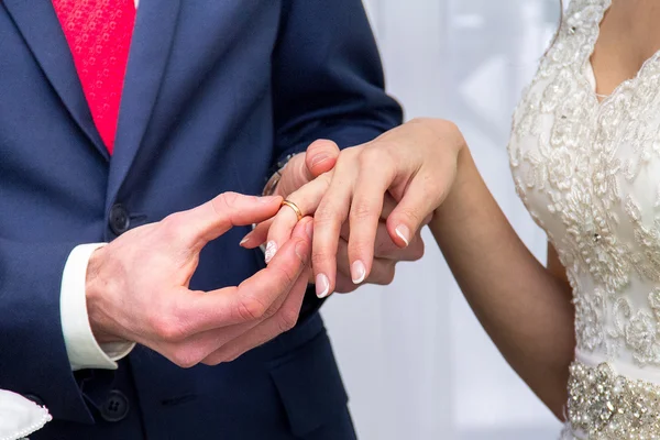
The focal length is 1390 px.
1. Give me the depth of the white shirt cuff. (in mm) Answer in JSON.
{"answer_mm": 968}
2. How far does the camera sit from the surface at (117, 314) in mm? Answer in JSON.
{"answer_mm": 950}
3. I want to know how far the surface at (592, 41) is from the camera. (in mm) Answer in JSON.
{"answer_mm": 1119}
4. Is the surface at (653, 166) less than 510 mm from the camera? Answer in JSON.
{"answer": false}
